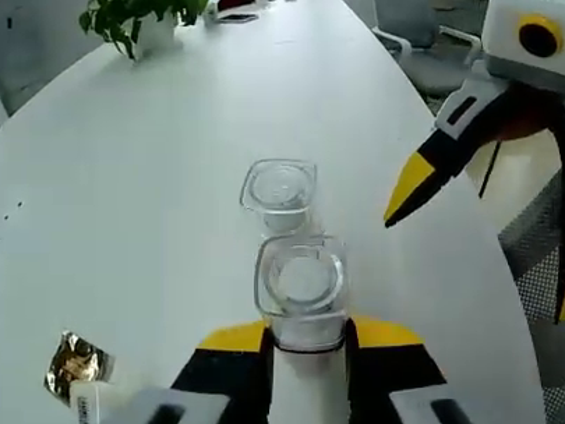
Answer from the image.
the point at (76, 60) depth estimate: 1989 mm
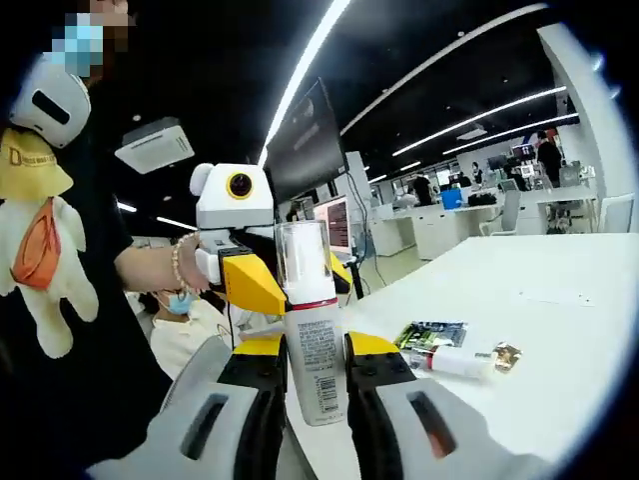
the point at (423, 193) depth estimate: 4298 mm
